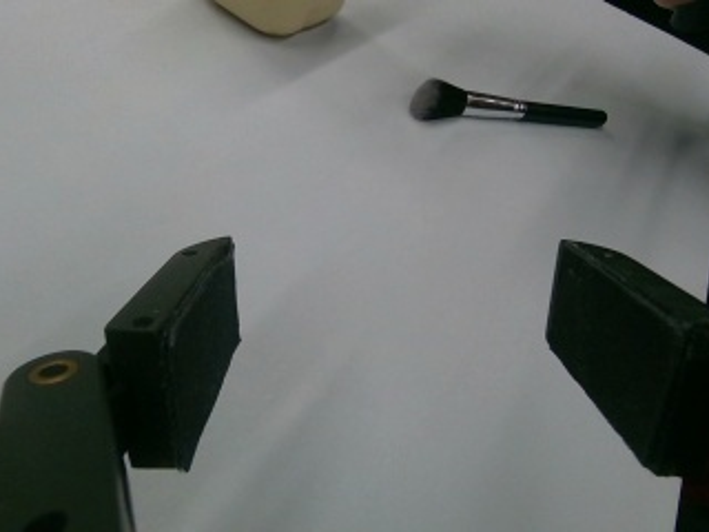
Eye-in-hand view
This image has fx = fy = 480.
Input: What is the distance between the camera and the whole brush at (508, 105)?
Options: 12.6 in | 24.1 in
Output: 12.6 in
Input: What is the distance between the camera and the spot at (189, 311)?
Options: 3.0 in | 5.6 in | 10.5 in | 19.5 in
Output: 3.0 in
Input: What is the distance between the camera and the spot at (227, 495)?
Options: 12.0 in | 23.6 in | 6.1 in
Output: 6.1 in
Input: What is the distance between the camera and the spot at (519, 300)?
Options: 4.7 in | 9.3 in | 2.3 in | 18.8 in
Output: 9.3 in
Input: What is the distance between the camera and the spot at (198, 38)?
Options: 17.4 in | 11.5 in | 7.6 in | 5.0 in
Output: 11.5 in
